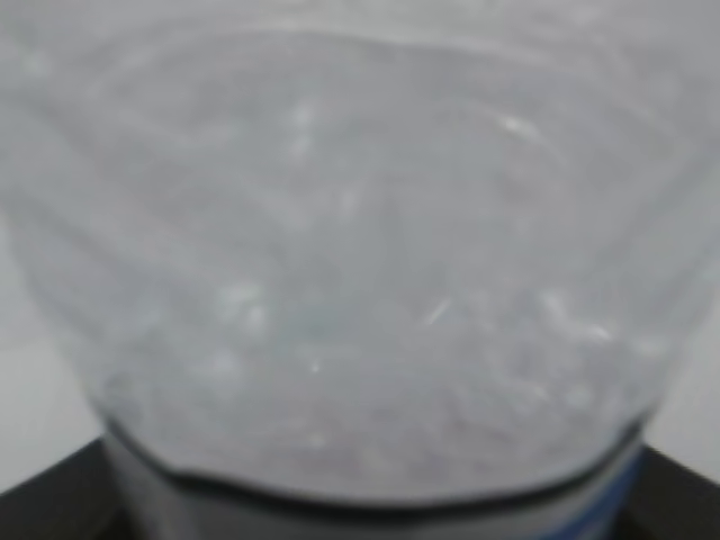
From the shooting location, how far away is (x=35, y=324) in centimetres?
23.7

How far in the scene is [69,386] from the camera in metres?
0.209

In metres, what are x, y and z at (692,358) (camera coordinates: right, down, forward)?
(0.127, 0.042, 0.214)

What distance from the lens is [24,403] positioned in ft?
0.662

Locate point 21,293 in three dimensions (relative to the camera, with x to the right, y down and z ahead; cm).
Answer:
(-15.6, 2.0, 25.5)

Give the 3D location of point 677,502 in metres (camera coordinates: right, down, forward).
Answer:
(0.037, 0.029, 0.064)

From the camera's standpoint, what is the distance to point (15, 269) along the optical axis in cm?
26.6

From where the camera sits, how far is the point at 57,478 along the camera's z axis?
2.68 inches

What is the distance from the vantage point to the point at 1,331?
9.22 inches

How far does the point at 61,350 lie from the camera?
22.6 cm

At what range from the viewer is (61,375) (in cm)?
21.3

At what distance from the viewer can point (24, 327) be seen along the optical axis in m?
0.236

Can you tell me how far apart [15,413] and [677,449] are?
0.227 meters
